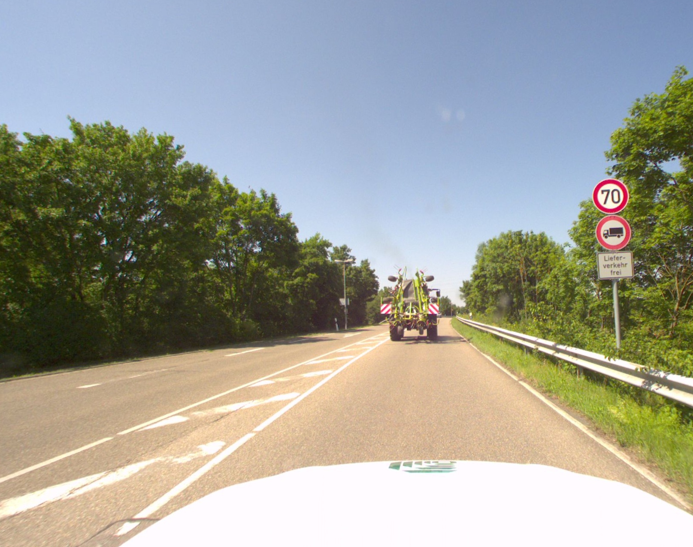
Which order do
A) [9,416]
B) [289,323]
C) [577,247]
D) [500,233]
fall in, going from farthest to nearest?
[500,233]
[289,323]
[577,247]
[9,416]

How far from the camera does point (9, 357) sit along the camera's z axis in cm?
1803

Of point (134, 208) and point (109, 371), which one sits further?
point (134, 208)

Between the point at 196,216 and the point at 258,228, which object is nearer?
the point at 196,216

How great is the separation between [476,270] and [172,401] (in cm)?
3798

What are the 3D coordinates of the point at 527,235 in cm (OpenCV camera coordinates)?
(1628, -339, 3543)

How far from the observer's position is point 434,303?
19.1m

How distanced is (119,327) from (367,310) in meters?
54.8

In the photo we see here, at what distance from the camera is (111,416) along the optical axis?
267 inches

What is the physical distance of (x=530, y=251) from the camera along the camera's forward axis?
3277 centimetres

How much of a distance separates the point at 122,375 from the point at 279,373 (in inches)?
163

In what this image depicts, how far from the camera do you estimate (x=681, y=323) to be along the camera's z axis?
16.7 meters

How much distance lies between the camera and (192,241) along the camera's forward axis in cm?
2132

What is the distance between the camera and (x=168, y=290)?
25.8 m

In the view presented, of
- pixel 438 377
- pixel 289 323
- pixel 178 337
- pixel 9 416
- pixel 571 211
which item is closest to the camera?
pixel 571 211

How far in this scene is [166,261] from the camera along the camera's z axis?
2093cm

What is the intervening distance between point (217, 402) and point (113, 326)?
1629cm

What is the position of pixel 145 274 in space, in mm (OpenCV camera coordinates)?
(-10620, 166, 24976)

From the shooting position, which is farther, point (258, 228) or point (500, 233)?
point (500, 233)

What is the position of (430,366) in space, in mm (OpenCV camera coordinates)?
(2192, 2366, 10346)

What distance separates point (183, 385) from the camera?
945 centimetres

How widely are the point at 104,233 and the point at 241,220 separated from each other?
10891 mm

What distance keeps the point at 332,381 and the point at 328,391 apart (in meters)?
0.98
